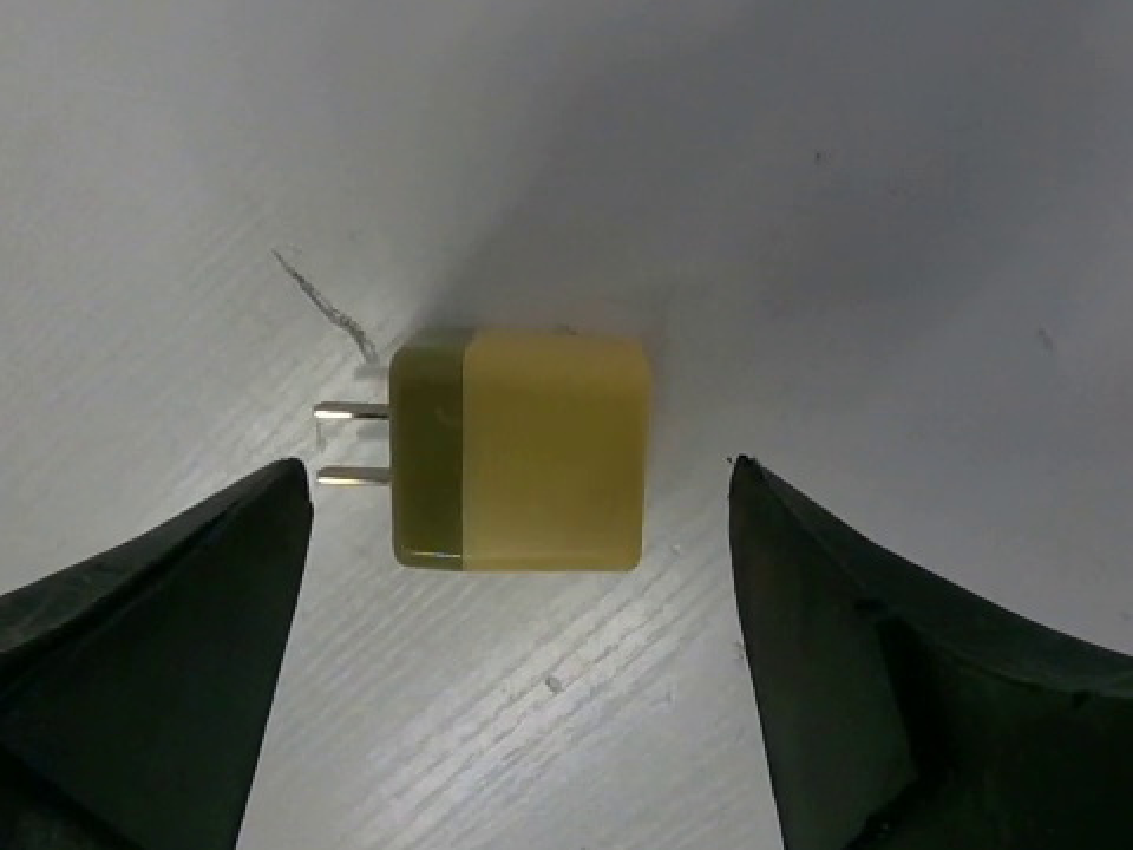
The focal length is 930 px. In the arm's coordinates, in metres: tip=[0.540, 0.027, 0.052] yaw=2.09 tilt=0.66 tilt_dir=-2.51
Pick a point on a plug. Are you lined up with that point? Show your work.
Plug: at (520, 452)
Spot straight below the gripper: (519, 473)
Offset right in the picture ≈ 0.000 m
Offset up in the picture ≈ 0.004 m
Picture right, in the arm's axes = (cos(yaw), sin(yaw)) = (cos(2.09), sin(2.09)) = (-0.496, 0.868)
Picture up, in the arm's axes = (-sin(yaw), cos(yaw)) = (-0.868, -0.496)
Move = offset right × picture right + offset up × picture up = 0.000 × (-0.496, 0.868) + 0.004 × (-0.868, -0.496) = (-0.003, -0.002) m
Goal = tip + move = (0.540, 0.027) + (-0.003, -0.002) = (0.537, 0.025) m
Length of the move = √((-0.003)² + (-0.002)²) = 0.004 m
Lined up (within 0.02 m)? 0.004 < 0.02, so yes
